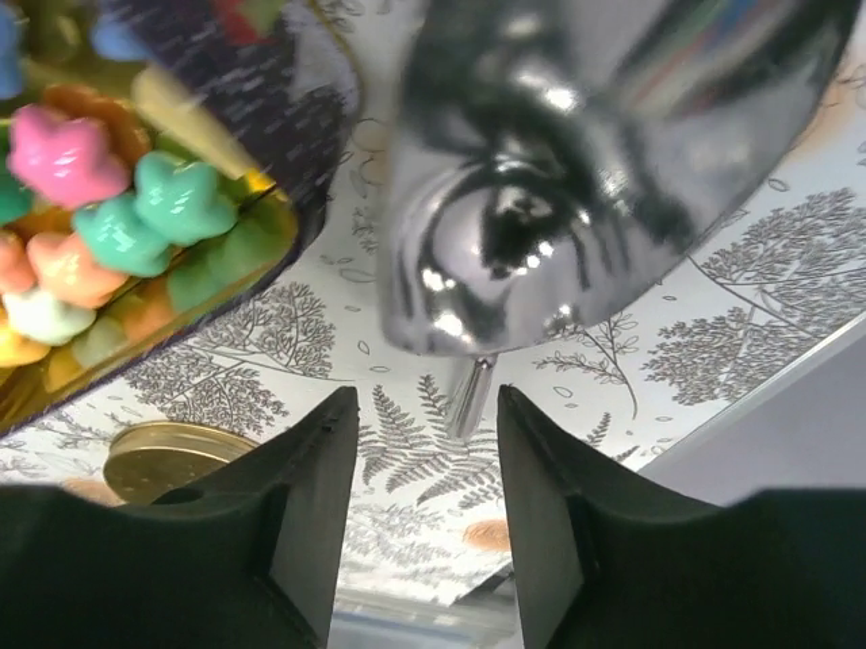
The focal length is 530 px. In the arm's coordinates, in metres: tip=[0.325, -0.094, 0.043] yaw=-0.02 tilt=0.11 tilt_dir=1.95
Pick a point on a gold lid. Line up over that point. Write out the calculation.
Gold lid: pixel (157, 456)
Spot straight below the gripper: (433, 320)
Offset right in the picture ≈ -0.117 m
Offset up in the picture ≈ -0.075 m
Picture right, in the arm's axes = (cos(yaw), sin(yaw)) = (cos(-0.02), sin(-0.02)) = (1.000, -0.020)
Picture up, in the arm's axes = (-sin(yaw), cos(yaw)) = (0.020, 1.000)
Move = offset right × picture right + offset up × picture up = -0.117 × (1.000, -0.020) + (-0.075) × (0.020, 1.000) = (-0.119, -0.073) m
Target = tip + move = (0.325, -0.094) + (-0.119, -0.073) = (0.206, -0.167) m
Distance to move = √((-0.119)² + (-0.073)²) = 0.140 m
Already lined up (within 0.02 m)? 0.140 ≥ 0.02, so no
